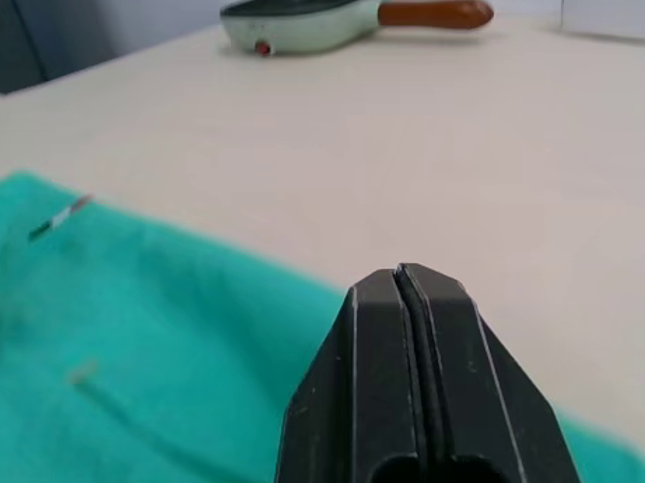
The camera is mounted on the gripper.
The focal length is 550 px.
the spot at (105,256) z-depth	257mm
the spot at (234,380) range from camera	183mm
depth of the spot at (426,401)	61mm
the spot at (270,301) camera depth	196mm
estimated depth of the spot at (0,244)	279mm
